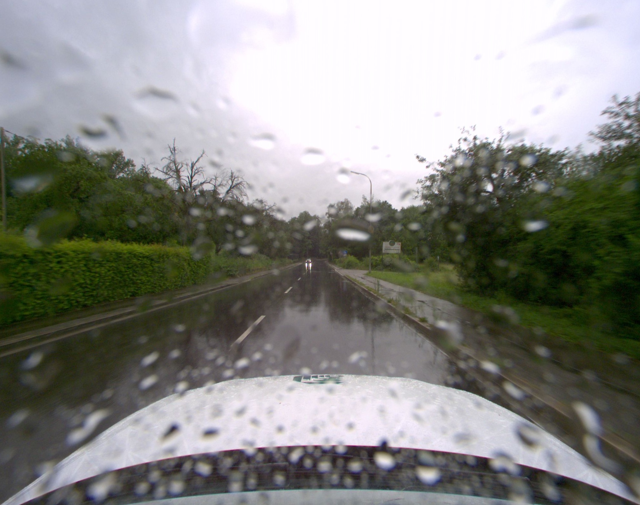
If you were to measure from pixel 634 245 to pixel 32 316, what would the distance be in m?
12.3

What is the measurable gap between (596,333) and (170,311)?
589 inches

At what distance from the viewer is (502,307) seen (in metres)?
7.35

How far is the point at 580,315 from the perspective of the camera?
5.81 m

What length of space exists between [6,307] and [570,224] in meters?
12.2

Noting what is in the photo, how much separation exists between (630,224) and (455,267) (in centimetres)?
664

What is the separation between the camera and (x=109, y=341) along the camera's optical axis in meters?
10.3

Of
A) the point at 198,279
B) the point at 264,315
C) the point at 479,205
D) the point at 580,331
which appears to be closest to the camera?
the point at 580,331

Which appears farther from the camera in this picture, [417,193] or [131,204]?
[131,204]

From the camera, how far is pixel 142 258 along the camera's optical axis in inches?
481

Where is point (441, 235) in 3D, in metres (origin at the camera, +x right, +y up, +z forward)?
(4.40, 0.61, 11.38)

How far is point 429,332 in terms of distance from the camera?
20.3 feet

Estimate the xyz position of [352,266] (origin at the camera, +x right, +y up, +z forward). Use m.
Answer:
(4.37, -1.89, 41.58)

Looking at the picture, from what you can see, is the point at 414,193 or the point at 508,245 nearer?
the point at 508,245

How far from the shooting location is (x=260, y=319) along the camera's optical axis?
7.76 metres

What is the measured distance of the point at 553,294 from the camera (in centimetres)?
749

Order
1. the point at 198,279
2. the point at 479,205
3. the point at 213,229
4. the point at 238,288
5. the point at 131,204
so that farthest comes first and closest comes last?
1. the point at 213,229
2. the point at 131,204
3. the point at 238,288
4. the point at 198,279
5. the point at 479,205

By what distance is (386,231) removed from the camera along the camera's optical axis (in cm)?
6437

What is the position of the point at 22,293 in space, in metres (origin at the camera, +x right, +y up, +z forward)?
(-7.19, -0.98, 7.32)

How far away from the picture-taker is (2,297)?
22.4ft

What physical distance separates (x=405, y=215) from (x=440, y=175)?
62602 mm

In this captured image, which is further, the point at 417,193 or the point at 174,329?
the point at 174,329

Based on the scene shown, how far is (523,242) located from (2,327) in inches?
476
